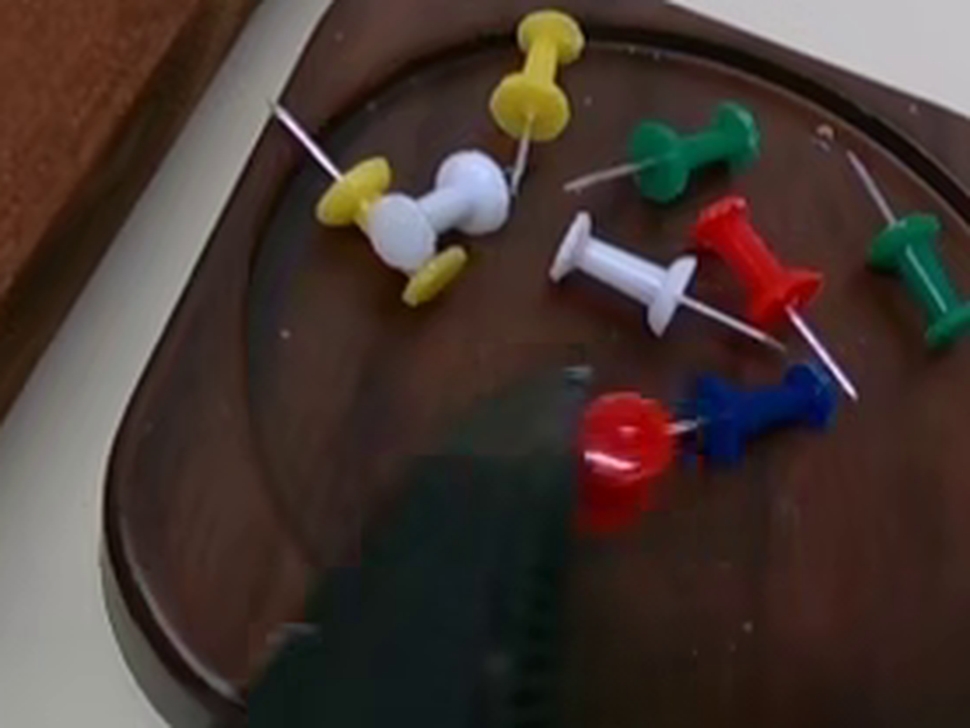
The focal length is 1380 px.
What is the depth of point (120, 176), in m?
0.122
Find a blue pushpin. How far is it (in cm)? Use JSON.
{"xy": [733, 418], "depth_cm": 13.0}
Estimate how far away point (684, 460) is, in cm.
13.0
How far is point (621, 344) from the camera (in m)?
0.135
